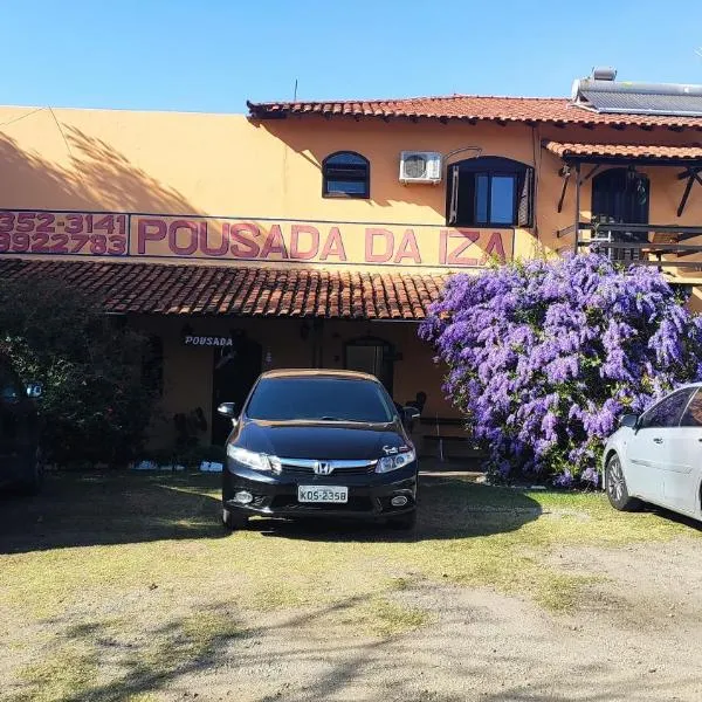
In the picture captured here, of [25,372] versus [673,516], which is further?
[25,372]

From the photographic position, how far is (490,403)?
35.5 ft

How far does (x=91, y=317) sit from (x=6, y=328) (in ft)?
3.90

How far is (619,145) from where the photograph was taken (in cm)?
1488

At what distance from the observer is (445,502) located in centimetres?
903

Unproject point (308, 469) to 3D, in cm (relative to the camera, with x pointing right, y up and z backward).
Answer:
(-37, -104, -667)

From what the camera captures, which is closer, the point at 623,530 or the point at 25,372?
the point at 623,530

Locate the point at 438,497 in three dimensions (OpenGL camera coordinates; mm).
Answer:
(1073, -1808, -9375)

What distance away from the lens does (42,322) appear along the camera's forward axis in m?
11.1

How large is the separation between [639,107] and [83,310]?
39.3 ft

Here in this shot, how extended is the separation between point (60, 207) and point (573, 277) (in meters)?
10.1

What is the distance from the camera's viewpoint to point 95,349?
11156mm

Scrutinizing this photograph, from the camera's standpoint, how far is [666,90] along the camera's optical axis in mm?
17656

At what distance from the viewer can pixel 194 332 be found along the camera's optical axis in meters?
14.4

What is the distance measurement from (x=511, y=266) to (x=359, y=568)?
687 centimetres

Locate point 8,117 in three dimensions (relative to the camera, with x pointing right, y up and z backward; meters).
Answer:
(-6.86, 4.68, -15.26)

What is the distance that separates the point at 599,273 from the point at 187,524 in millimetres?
6816

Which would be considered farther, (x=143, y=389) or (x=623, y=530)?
(x=143, y=389)

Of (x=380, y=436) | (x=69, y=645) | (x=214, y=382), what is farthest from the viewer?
(x=214, y=382)

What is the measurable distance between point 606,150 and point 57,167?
10.6m

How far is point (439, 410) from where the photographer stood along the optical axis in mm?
14836

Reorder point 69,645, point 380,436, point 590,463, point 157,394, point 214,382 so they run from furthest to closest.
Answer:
point 214,382, point 157,394, point 590,463, point 380,436, point 69,645

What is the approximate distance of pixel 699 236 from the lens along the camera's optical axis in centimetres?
1509
